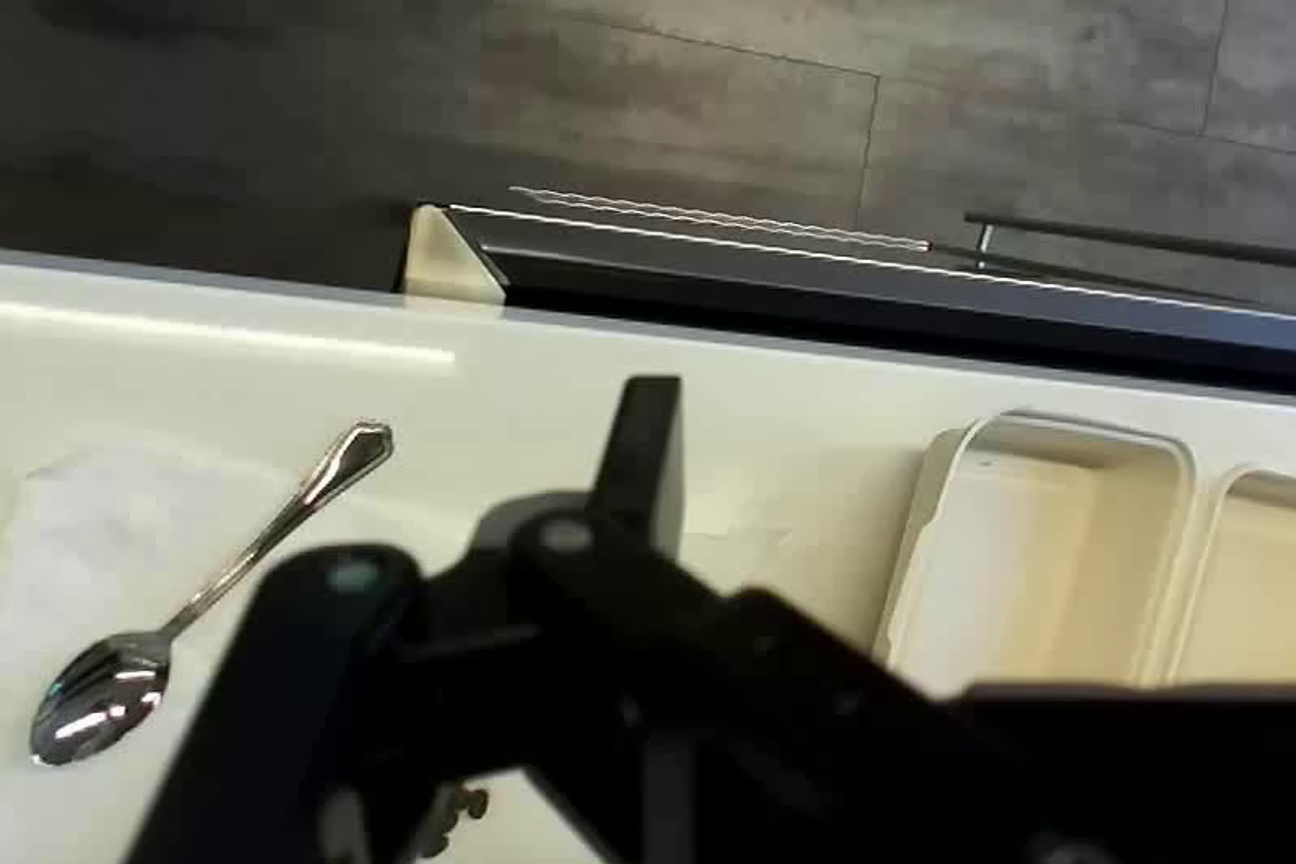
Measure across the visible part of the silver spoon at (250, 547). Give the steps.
Real size: about 18.0 cm
Edges: (38, 760), (376, 422)
Apparent size = sqrt((376 - 38)^2 + (760 - 422)^2) = 478 px
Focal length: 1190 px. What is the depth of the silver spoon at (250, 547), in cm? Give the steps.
Depth = focal length * real size / apparent size = 1190 * 18.0 / 478 = 44.8 cm
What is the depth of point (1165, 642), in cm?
55.1
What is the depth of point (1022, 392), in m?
0.532
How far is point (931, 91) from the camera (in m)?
1.447
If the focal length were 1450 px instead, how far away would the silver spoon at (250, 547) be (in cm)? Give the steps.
Depth = focal length * real size / apparent size = 1450 * 18.0 / 478 = 54.6 cm
